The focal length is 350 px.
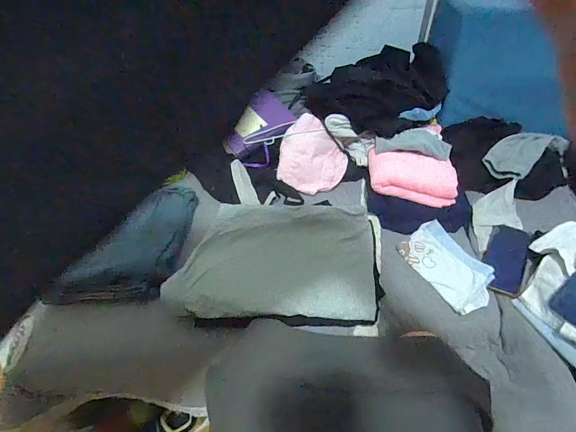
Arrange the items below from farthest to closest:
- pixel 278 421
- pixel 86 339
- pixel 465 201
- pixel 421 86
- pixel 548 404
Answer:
pixel 421 86 → pixel 465 201 → pixel 86 339 → pixel 548 404 → pixel 278 421

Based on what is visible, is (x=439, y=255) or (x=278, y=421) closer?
(x=278, y=421)

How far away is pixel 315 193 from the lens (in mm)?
798

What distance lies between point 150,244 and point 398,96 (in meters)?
0.635

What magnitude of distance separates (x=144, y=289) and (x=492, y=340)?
647mm

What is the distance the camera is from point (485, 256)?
69.3cm

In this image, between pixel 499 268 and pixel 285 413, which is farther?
pixel 499 268

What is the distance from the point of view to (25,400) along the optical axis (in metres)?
0.635

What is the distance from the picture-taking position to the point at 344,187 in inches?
31.73

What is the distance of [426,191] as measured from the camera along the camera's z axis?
0.699 metres

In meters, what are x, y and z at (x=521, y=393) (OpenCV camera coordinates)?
(0.408, 0.309, 0.588)

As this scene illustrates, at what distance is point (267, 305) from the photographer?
0.594m

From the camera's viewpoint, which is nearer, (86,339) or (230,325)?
(230,325)

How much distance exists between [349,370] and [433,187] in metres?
0.400

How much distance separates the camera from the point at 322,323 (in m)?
0.589

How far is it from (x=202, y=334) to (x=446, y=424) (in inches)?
15.61

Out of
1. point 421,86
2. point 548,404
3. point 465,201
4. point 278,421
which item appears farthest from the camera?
point 421,86

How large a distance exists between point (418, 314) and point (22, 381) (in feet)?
2.314

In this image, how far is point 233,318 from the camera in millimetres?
584

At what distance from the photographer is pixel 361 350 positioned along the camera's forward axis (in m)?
0.537

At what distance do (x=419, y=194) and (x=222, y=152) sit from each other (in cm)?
46.0

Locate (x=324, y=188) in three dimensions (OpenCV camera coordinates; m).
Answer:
(0.085, -0.065, 0.798)

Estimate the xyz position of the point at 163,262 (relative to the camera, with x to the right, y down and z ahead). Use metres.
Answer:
(-0.231, 0.086, 0.660)
